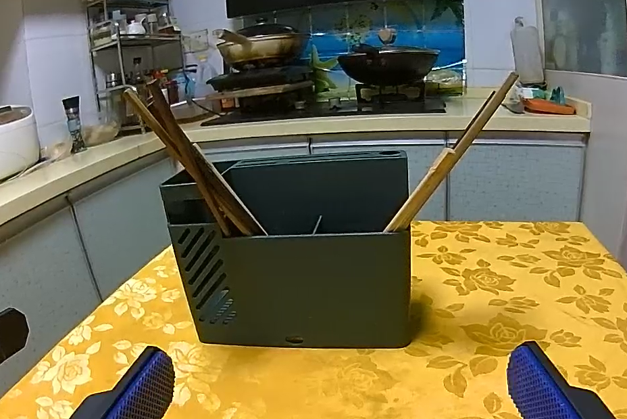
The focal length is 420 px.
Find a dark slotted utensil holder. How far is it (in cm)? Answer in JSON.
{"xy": [327, 277], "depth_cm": 34.5}
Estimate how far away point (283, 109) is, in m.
1.273
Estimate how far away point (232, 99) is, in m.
1.576
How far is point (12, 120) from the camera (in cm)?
85.9
